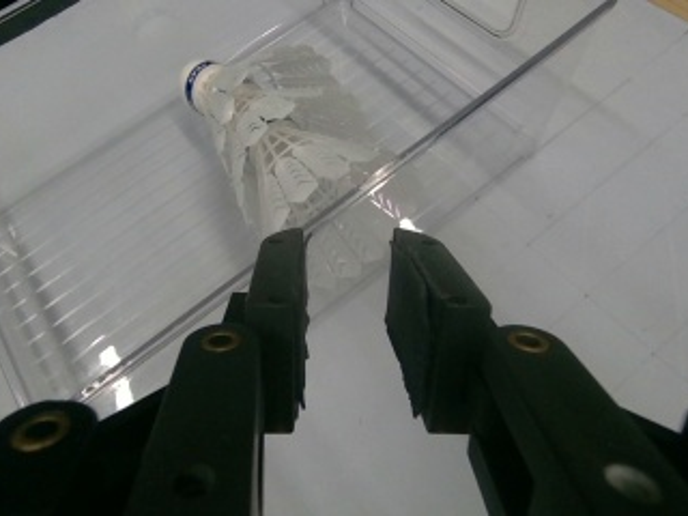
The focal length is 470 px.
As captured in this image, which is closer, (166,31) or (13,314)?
(13,314)

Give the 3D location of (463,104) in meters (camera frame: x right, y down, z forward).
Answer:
(0.059, -0.076, 0.237)

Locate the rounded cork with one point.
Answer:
(198, 76)

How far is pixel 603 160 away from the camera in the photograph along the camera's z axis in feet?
0.718

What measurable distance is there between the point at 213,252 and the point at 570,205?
0.159 meters

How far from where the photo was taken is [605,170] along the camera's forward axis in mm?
216

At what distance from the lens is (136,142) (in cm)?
23.8

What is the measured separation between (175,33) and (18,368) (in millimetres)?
203

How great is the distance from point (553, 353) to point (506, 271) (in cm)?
13.2

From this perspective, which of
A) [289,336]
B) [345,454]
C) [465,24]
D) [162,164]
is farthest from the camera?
[465,24]

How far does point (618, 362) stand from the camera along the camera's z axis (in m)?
0.182

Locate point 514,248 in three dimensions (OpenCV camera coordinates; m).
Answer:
(0.072, -0.004, 0.203)

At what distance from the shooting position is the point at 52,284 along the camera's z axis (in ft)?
0.678

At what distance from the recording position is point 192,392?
6.2 centimetres

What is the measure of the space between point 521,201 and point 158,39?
224 mm

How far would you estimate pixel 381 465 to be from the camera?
170mm

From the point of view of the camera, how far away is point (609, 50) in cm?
24.4

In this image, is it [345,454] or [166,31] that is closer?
[345,454]
